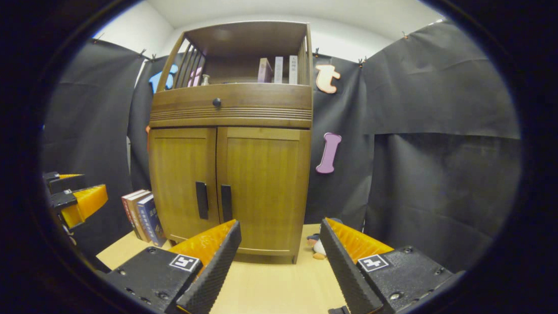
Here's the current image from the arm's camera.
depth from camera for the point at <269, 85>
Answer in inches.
17.5 in
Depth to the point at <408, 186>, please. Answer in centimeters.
63.9 cm
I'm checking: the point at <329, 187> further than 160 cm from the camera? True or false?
false
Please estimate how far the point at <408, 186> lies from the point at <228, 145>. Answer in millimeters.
884 mm
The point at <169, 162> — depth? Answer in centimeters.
45.1 cm
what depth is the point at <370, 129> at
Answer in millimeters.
1000 mm
